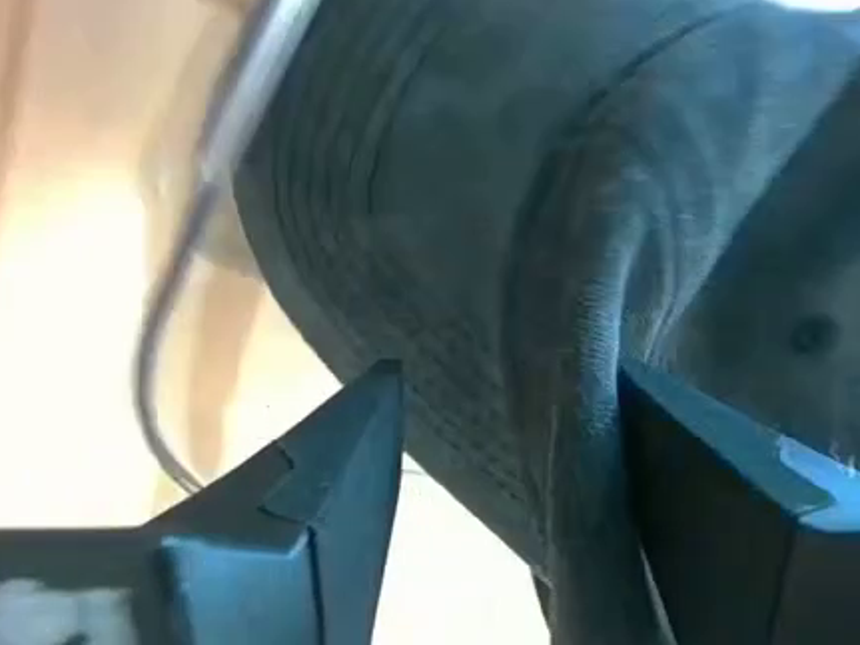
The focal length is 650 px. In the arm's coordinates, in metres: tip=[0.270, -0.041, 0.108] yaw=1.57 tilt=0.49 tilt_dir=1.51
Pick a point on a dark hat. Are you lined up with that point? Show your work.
Dark hat: at (591, 406)
Where the gripper would land: (523, 398)
Offset right in the picture: about -0.002 m
Offset up in the picture: about 0.010 m
Picture right, in the arm's axes = (cos(yaw), sin(yaw)) = (cos(1.57), sin(1.57)) = (0.001, 1.000)
Picture up, in the arm's axes = (-sin(yaw), cos(yaw)) = (-1.000, 0.001)
Move = offset right * picture right + offset up * picture up = -0.002 * (0.001, 1.000) + 0.010 * (-1.000, 0.001) = (-0.010, -0.002) m
Target = tip + move = (0.270, -0.041) + (-0.010, -0.002) = (0.260, -0.043) m
Distance to move = sqrt((-0.010)^2 + (-0.002)^2) = 0.010 m
Lined up (within 0.02 m)? 0.010 < 0.02, so yes
